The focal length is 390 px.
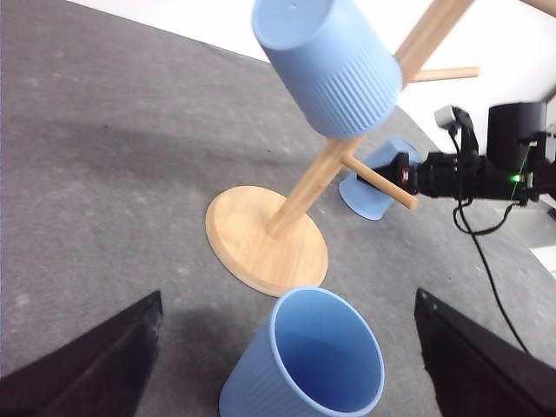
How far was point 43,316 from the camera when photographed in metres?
0.279

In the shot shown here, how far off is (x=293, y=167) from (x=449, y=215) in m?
0.365

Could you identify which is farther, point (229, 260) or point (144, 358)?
point (229, 260)

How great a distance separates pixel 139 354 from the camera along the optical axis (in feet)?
0.350

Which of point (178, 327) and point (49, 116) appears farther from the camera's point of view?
point (49, 116)

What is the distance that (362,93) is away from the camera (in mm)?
273

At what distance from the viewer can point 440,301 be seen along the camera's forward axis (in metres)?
0.118

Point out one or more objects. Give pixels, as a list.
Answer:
- cable [486,261]

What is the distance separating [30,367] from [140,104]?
47.4cm

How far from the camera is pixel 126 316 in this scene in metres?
0.106

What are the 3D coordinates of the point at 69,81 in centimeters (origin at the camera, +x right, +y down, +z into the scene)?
(-25.8, -14.8, 46.5)

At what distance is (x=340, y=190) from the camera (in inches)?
24.36

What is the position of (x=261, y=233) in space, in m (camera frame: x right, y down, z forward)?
(-0.031, 0.028, 0.437)

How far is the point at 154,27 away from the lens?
67.2 centimetres

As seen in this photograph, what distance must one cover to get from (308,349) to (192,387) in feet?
0.300

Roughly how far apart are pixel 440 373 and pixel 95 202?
0.344m

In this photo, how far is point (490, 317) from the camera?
59.1cm

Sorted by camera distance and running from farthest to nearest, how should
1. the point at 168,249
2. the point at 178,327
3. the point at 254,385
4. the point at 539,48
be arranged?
the point at 539,48, the point at 168,249, the point at 178,327, the point at 254,385
